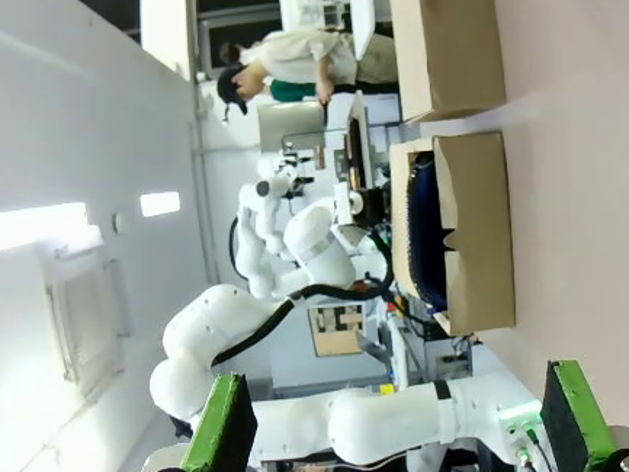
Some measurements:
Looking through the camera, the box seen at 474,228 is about 592 mm away.
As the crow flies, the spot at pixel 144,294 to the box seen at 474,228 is 3775 mm.
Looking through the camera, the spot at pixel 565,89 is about 411 mm away.
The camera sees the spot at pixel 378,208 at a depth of 1020 mm.
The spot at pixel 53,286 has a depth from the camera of 2621 mm.
